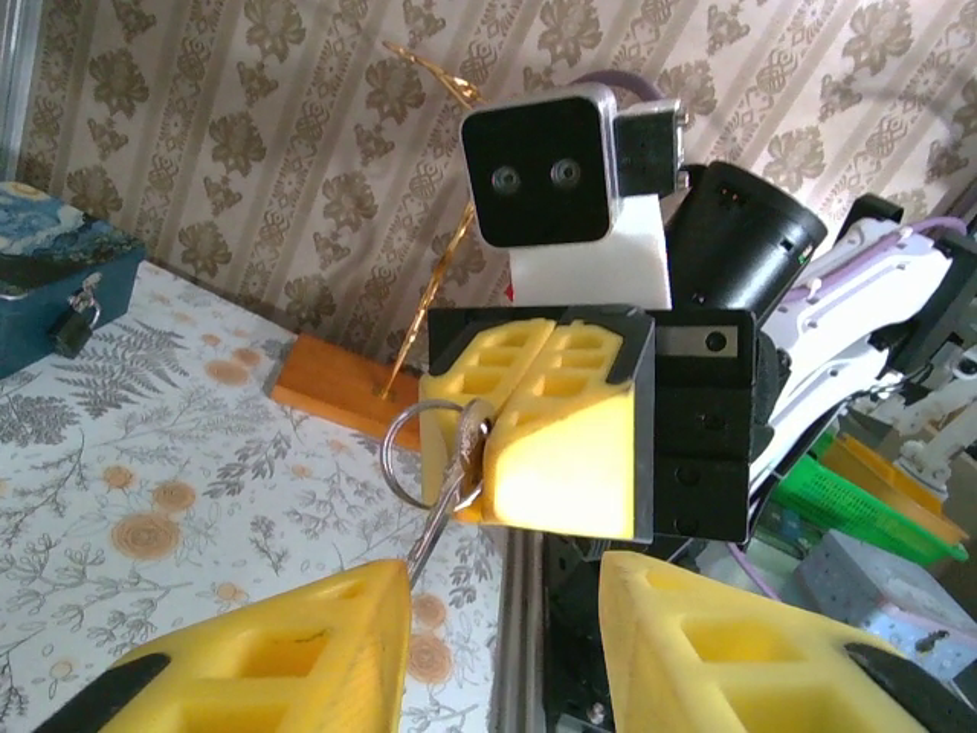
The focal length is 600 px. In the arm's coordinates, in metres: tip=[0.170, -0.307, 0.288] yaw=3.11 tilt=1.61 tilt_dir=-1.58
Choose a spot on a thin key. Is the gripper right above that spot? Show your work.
Thin key: at (463, 477)
Going straight down, the gripper lands: below the picture
Offset right in the picture ≈ -0.010 m
Offset up in the picture ≈ 0.022 m
Picture right, in the arm's axes = (cos(yaw), sin(yaw)) = (cos(3.11), sin(3.11)) = (-1.000, 0.032)
Picture up, in the arm's axes = (-sin(yaw), cos(yaw)) = (-0.032, -1.000)
Move = offset right * picture right + offset up * picture up = -0.010 * (-1.000, 0.032) + 0.022 * (-0.032, -1.000) = (0.009, -0.022) m
Goal = tip + move = (0.170, -0.307) + (0.009, -0.022) = (0.179, -0.329) m
Length of the move = sqrt(0.009^2 + (-0.022)^2) = 0.024 m
Lined up (within 0.02 m)? 0.024 >= 0.02, so no
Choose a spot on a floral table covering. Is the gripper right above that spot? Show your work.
Floral table covering: at (171, 497)
Going straight down, the gripper lands: below the picture
Offset right in the picture ≈ -0.136 m
Offset up in the picture ≈ 0.277 m
Picture right, in the arm's axes = (cos(yaw), sin(yaw)) = (cos(3.11), sin(3.11)) = (-1.000, 0.032)
Picture up, in the arm's axes = (-sin(yaw), cos(yaw)) = (-0.032, -1.000)
Move = offset right * picture right + offset up * picture up = -0.136 * (-1.000, 0.032) + 0.277 * (-0.032, -1.000) = (0.127, -0.281) m
Goal = tip + move = (0.170, -0.307) + (0.127, -0.281) = (0.297, -0.588) m
Length of the move = sqrt(0.127^2 + (-0.281)^2) = 0.308 m
Lined up (within 0.02 m)? 0.308 >= 0.02, so no
